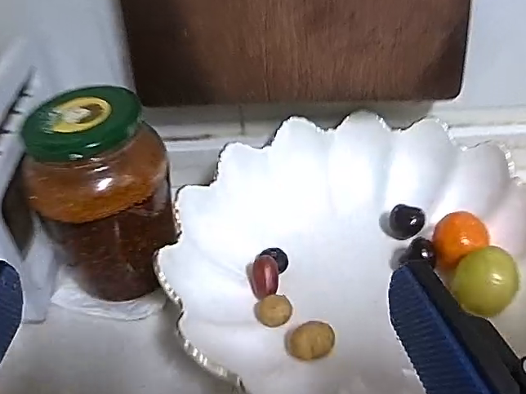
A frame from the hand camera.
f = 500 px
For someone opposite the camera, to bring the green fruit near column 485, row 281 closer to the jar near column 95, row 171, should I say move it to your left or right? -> Right.
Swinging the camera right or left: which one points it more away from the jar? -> Right.
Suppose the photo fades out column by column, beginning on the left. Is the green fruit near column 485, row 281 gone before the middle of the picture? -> No.
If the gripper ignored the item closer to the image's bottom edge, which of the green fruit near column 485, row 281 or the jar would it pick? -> The jar.
